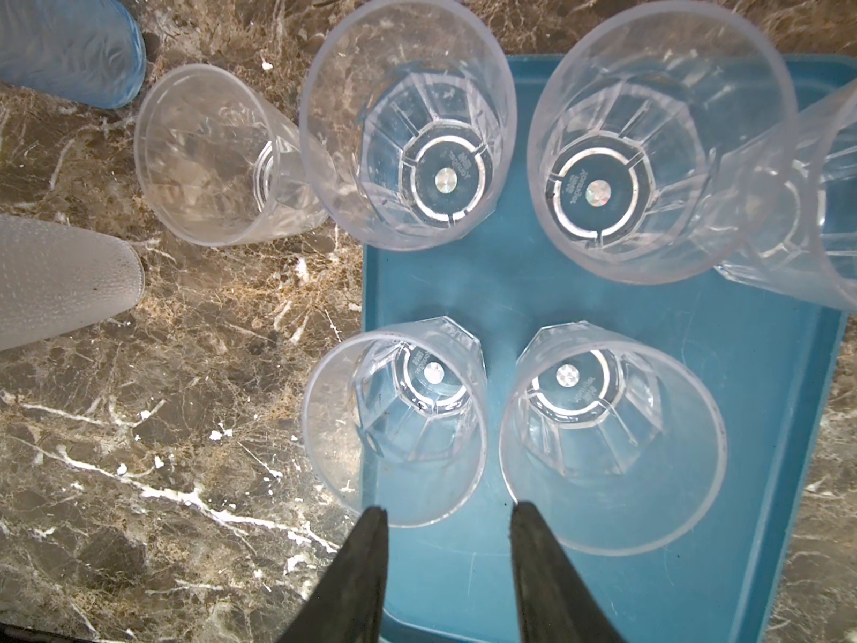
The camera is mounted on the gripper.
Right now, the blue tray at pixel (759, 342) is 21.6 cm from the gripper tips.
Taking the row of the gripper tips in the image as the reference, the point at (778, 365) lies above it.
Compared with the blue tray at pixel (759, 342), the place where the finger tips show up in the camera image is lower.
